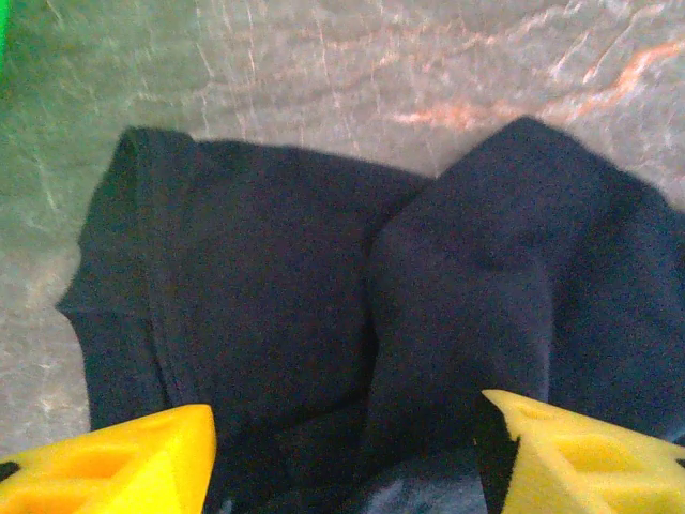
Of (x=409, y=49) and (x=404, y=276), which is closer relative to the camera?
(x=404, y=276)

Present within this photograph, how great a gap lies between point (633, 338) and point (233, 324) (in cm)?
13.8

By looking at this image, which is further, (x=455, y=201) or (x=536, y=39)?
(x=536, y=39)

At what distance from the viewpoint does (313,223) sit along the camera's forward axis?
0.495 ft

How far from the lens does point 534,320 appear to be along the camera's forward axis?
129 millimetres

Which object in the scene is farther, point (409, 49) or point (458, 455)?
point (409, 49)

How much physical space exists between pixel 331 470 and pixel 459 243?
90 mm

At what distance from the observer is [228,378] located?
14.4 centimetres

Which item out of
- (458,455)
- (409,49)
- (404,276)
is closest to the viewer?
(458,455)

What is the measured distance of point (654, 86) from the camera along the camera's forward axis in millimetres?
169

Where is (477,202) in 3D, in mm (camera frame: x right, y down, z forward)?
(48, -19, 143)

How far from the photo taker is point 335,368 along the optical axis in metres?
0.148

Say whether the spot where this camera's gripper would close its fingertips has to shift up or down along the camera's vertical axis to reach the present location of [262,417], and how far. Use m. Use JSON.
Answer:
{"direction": "down", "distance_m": 0.021}

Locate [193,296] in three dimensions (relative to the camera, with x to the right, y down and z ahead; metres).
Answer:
(-0.048, 0.013, 0.141)

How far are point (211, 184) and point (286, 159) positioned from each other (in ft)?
0.092

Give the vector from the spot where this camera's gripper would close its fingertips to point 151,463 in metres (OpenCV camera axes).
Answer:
(-0.030, -0.002, -0.028)

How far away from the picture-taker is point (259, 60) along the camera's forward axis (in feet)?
0.517

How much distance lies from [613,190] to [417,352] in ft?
0.321

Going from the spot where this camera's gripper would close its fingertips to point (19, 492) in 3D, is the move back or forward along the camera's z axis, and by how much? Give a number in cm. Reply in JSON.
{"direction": "back", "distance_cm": 3.5}

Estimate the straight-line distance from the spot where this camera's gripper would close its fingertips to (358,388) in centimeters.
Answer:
5.7

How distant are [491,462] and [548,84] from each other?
14.8 cm

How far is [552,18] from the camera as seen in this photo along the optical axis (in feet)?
0.544

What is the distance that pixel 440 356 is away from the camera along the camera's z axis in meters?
0.125

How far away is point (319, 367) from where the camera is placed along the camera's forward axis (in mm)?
148

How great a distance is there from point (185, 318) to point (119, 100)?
0.085 metres

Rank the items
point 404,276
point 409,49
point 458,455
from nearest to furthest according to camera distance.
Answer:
point 458,455, point 404,276, point 409,49

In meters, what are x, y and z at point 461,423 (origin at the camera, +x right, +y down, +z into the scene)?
(0.036, 0.048, 0.120)
